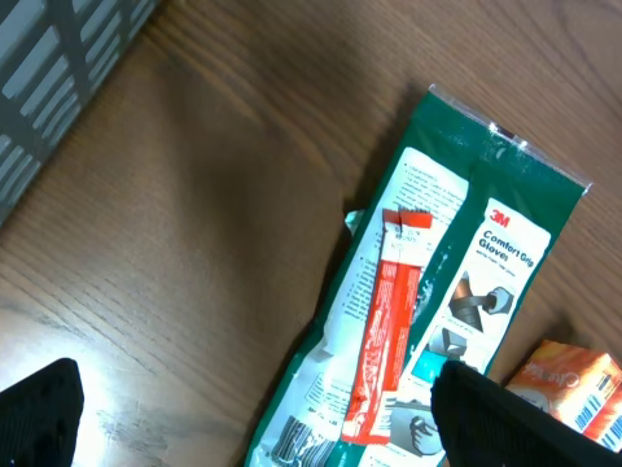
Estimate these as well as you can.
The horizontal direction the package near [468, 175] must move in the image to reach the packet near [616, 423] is right.
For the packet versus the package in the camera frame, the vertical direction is down.
